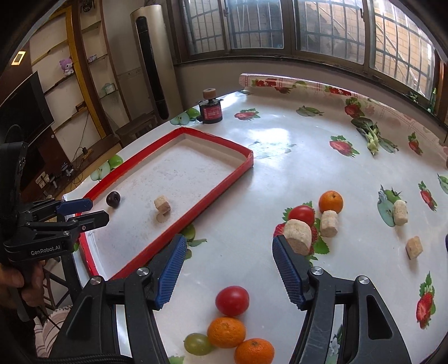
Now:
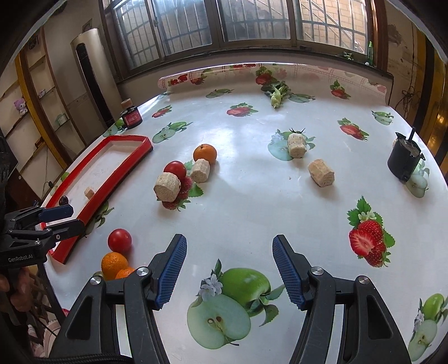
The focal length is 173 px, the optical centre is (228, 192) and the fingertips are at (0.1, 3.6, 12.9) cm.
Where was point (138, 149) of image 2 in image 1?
[243, 166]
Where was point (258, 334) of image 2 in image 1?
out of view
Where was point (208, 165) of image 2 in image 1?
[338, 220]
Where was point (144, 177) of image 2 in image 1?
[249, 206]
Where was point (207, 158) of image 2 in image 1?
[336, 211]
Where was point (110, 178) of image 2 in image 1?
[206, 198]
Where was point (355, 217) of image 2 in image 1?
[423, 289]
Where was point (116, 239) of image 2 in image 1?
[233, 302]
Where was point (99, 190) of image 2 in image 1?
[189, 212]
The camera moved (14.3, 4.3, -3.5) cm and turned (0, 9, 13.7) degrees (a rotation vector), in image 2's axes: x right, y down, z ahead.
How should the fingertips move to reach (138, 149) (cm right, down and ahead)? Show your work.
In image 1: (243, 166)
Lens distortion: too large to triangulate
Estimated depth ≈ 28.8 cm
Right of the camera ≈ -17.1 cm
Down from the camera ≈ -8.2 cm
Offset = (right, down, depth) - fingertips = (-17.1, -8.2, 28.8) - (0.1, 3.6, 12.9) = (-17.2, -11.8, 15.9) cm
Would the fingertips close on that exact spot? no
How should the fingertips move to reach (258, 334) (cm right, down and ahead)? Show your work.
In image 1: out of view, so can't triangulate
Estimated depth ≈ 11.4 cm
Right of the camera ≈ 2.7 cm
Down from the camera ≈ 12.7 cm
Offset = (right, down, depth) - fingertips = (2.7, 12.7, 11.4) - (0.1, 3.6, 12.9) = (2.6, 9.1, -1.5) cm
Would the fingertips close on that exact spot? no
